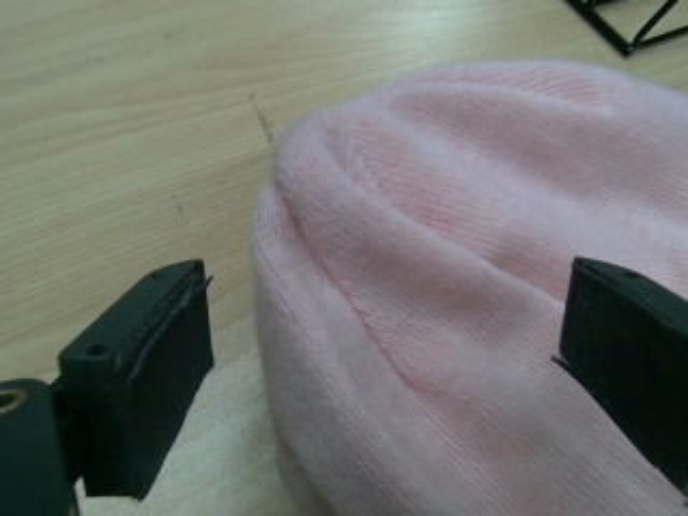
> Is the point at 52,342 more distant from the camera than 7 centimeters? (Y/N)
Y
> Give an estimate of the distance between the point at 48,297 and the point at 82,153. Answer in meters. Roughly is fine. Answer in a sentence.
The direct distance between the point at 48,297 and the point at 82,153 works out to 0.06 meters.
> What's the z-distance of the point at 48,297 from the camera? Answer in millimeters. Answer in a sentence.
From where the picture was taken, the point at 48,297 is about 157 millimeters away.
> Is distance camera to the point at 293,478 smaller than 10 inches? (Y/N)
Y
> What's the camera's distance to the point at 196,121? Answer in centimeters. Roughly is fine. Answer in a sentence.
From where the picture was taken, the point at 196,121 is about 19 centimeters away.
